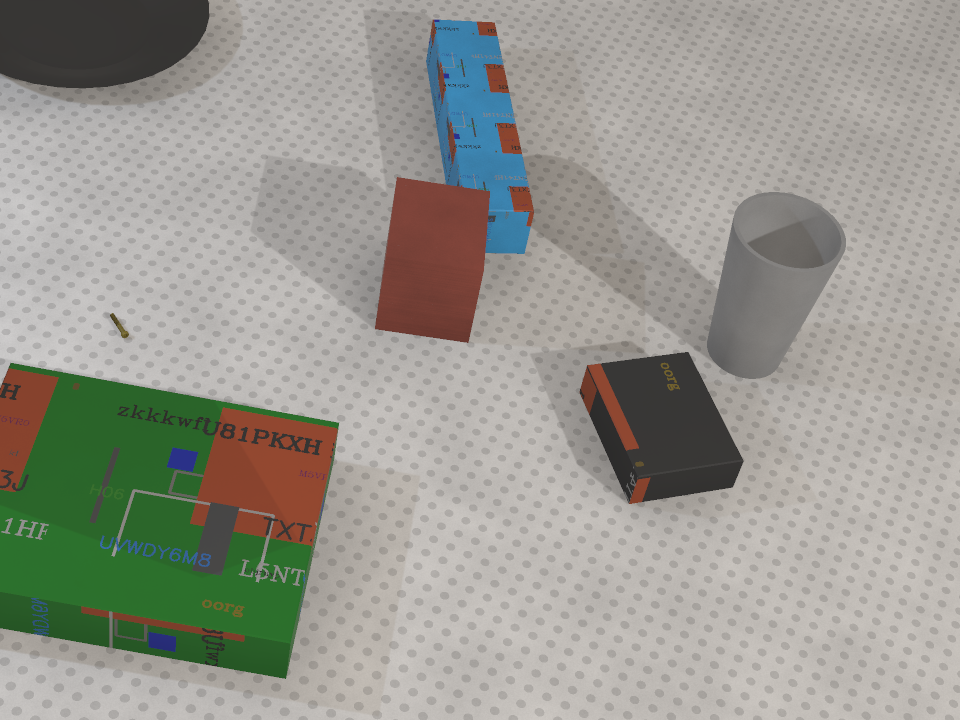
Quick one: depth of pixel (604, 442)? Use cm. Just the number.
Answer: 105.9
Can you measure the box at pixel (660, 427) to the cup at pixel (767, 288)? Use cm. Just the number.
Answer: 10.7
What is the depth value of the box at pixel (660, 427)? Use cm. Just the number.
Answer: 104.4
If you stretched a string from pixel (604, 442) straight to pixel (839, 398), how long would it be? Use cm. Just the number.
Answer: 17.0
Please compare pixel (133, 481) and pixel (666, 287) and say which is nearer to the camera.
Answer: pixel (133, 481)
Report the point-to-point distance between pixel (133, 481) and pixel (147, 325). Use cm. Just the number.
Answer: 15.5
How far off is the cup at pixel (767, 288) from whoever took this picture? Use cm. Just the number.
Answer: 105.2
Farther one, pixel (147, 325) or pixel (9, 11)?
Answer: pixel (9, 11)
